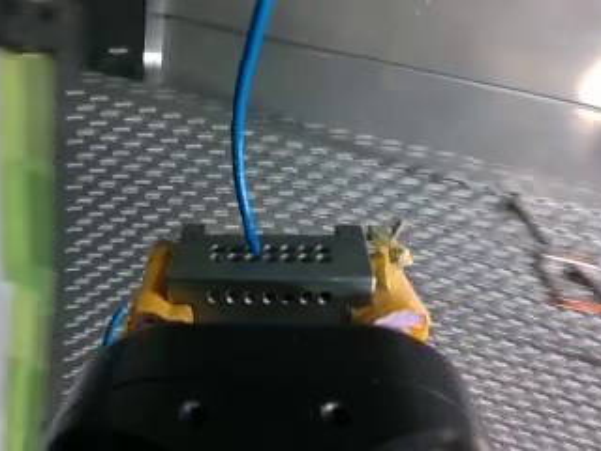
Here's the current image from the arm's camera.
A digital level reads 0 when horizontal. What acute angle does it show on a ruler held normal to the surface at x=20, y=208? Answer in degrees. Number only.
89
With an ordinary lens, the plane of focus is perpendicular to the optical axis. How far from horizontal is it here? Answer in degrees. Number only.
22
